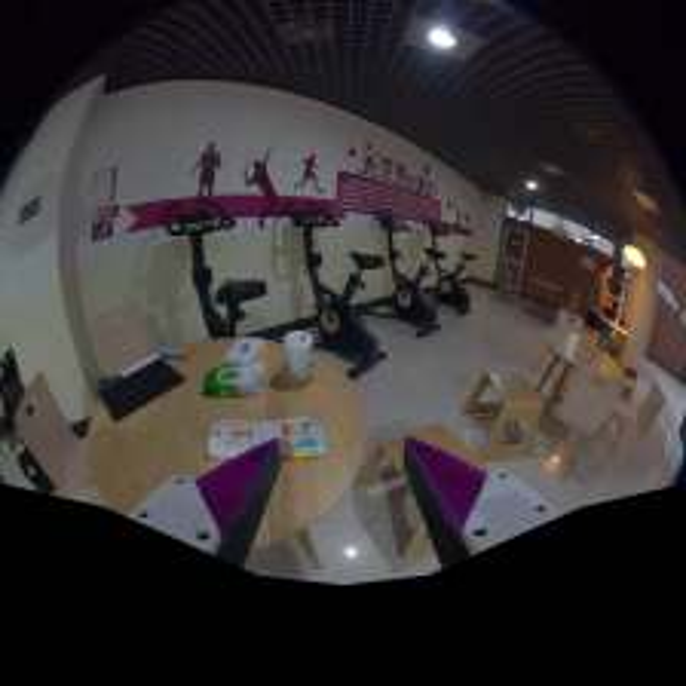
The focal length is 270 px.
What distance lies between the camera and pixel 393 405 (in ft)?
6.794

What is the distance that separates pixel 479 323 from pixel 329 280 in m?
2.534

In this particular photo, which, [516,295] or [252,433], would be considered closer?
[252,433]

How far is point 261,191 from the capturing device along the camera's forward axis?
2.160 meters

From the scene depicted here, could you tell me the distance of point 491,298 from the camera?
5.552 meters

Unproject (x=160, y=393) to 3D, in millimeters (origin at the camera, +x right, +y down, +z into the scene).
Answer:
(-597, 169, 716)

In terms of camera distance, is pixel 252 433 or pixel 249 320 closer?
pixel 252 433

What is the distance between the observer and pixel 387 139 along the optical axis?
290.8cm

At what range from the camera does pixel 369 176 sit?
3001 mm

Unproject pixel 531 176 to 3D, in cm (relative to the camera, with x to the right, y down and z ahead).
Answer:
(351.3, -310.0, 325.5)

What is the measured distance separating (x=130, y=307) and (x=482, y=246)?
7811mm

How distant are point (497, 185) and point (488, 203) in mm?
1258

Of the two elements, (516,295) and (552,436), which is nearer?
(552,436)

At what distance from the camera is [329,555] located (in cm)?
97.6

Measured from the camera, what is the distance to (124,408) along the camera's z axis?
1.994ft

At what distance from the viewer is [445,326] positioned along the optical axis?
3685mm

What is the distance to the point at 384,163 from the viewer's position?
121.62 inches

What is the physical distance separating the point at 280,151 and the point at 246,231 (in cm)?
88.6

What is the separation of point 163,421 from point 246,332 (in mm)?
2150

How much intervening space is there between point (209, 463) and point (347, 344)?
6.625 ft

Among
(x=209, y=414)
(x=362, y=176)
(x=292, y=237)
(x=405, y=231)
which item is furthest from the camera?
(x=405, y=231)

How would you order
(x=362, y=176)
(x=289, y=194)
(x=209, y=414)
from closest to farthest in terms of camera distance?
(x=209, y=414) → (x=289, y=194) → (x=362, y=176)

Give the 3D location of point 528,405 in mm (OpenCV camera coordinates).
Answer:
(1169, 403, 1361)
